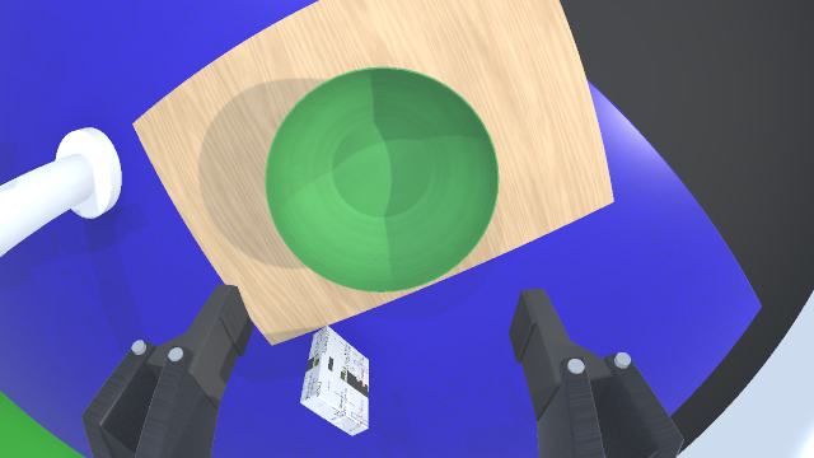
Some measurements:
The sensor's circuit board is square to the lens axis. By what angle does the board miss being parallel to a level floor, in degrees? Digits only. 23
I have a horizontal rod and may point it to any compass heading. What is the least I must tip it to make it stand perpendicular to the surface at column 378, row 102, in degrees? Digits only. 52
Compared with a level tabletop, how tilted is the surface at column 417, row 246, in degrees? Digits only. 48
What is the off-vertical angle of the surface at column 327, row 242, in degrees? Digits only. 37
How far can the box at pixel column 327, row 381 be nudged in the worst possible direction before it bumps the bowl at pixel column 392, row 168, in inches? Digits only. 3.4
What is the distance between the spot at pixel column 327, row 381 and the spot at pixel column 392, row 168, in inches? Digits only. 7.4
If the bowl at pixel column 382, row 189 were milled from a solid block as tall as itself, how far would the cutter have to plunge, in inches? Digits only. 2.2
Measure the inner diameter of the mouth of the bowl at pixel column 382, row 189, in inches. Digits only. 6.1
